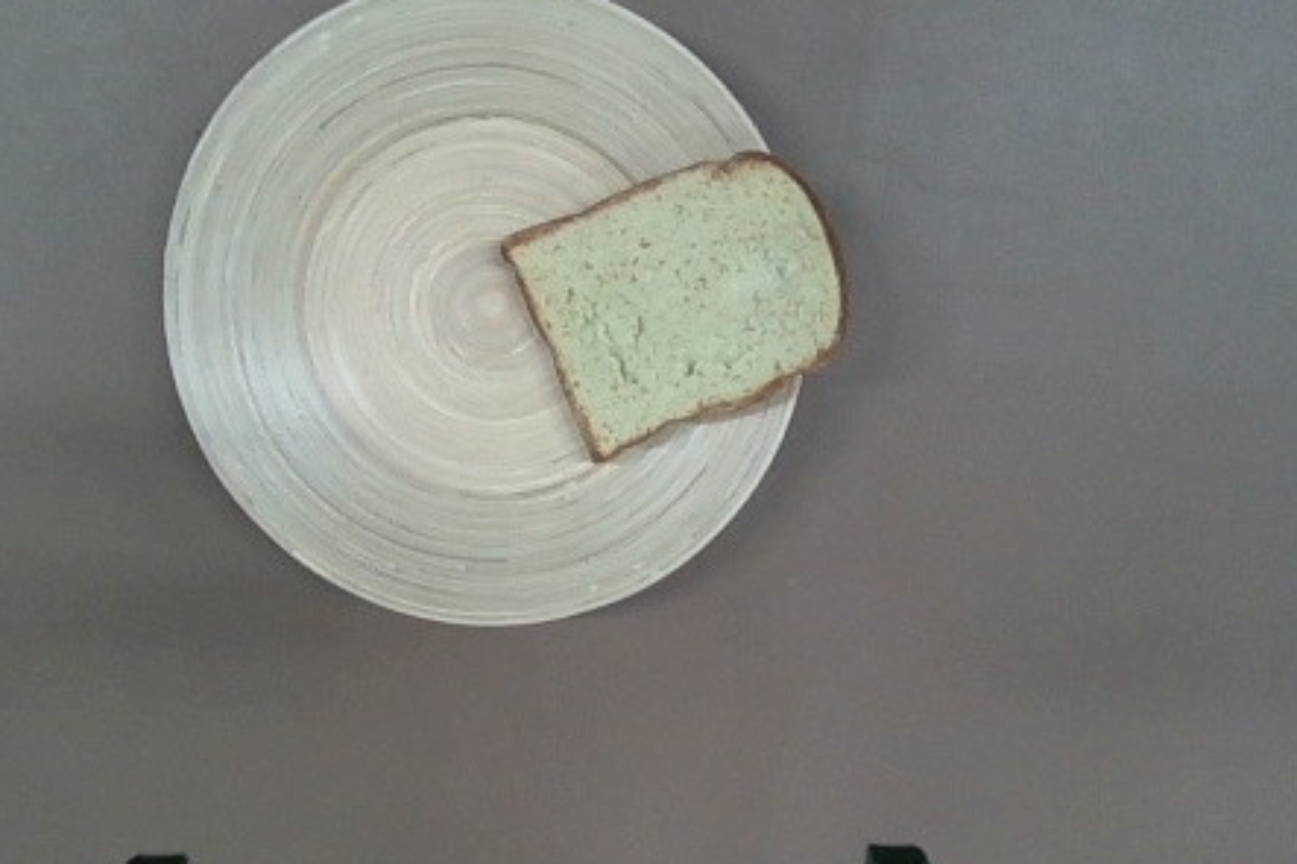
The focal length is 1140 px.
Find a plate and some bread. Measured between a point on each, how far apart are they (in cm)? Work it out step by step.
Plate: at (373, 399), depth ≈ 56.3 cm
Bread: at (686, 297), depth ≈ 51.6 cm
Gap across the image ≈ 15.8 cm
Depth gap = 56.3 − 51.6 = 4.7 cm
Total distance = √(gap across the image² + depth gap²) = √(15.8² + 4.7²) = 16.5 cm
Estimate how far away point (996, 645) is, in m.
0.594
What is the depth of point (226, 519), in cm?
59.1
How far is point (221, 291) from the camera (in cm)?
53.6
